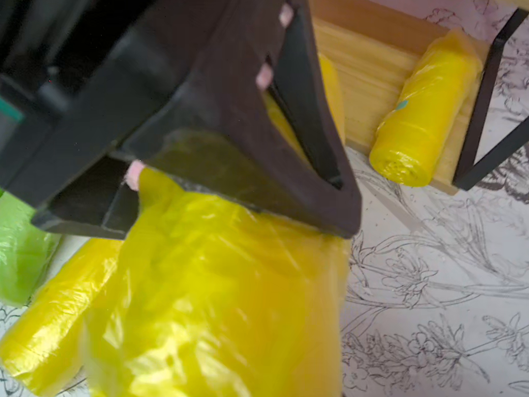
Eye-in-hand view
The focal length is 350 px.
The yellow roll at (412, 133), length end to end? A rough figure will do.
Best guess, 15 cm.
